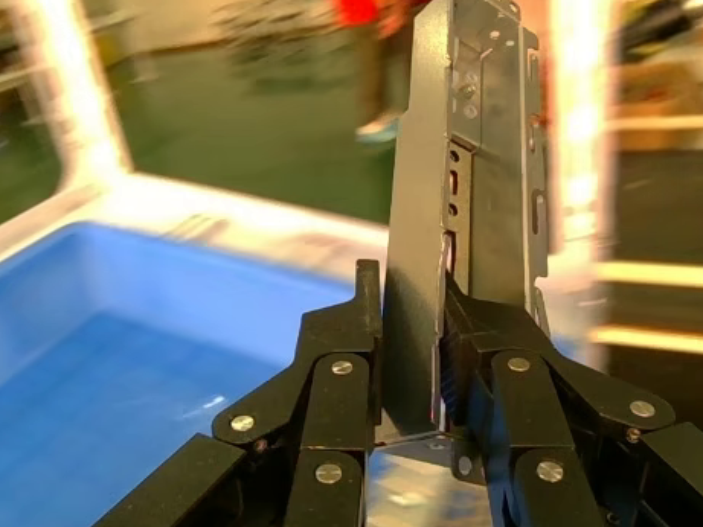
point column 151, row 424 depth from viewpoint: 387 mm
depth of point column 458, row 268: 161 mm
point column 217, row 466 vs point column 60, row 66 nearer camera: point column 217, row 466
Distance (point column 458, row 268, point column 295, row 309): 272 mm
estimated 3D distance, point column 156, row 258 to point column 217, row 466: 385 mm
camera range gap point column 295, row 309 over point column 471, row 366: 294 mm
